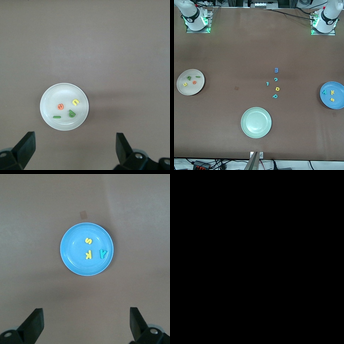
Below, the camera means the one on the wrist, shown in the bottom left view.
Question: Looking at the image, how far left or right of the fingertips is the blue plate seen at (69, 264), in cm?
Answer: left: 9.4

Question: The blue plate seen at (69, 264) is how far from the camera, in cm?
Answer: 56.0

